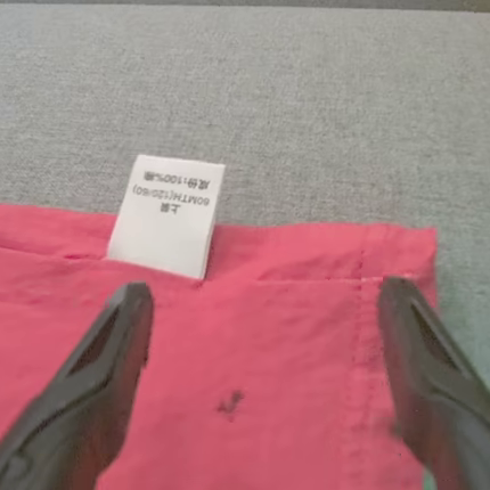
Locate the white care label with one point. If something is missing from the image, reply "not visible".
(166, 212)
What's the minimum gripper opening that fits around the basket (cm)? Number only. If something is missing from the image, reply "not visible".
not visible
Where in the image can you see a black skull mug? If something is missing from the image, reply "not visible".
not visible
